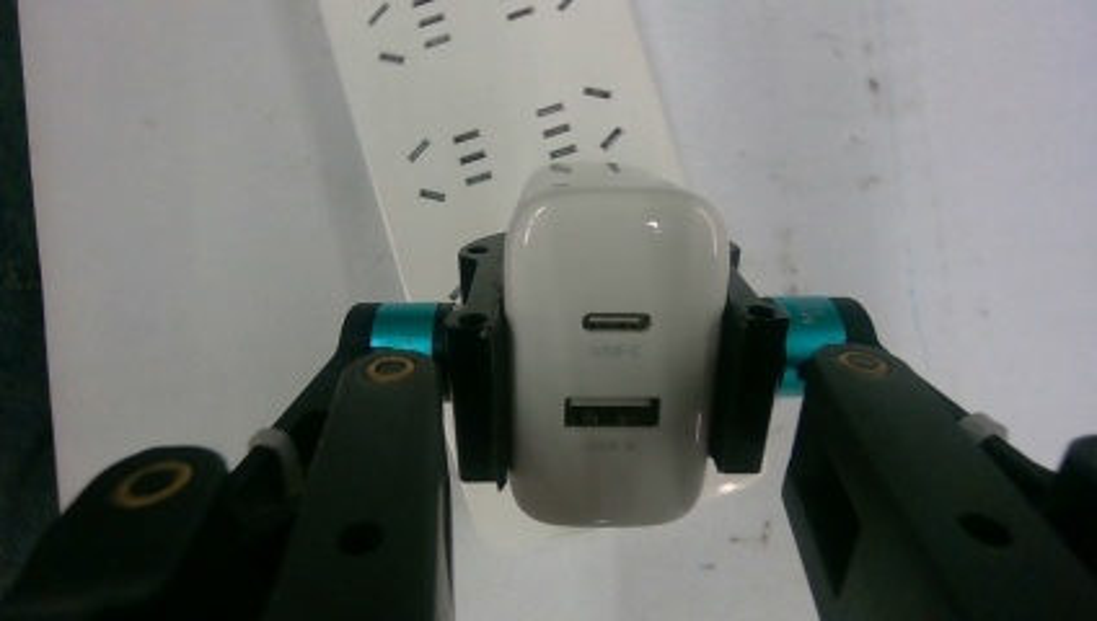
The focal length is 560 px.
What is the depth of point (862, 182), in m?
0.183
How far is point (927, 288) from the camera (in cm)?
18.2
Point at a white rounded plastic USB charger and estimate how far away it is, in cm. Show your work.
Position in the image: (611, 340)
Endpoints: (513, 345), (717, 345)
Size in pixels = 717 − 513 = 204 px
Physical size ≈ 3.3 cm
Distance = focal length × physical size / size in pixels = 560 × 3.3 / 204 = 9.1 cm
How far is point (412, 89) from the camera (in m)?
0.162
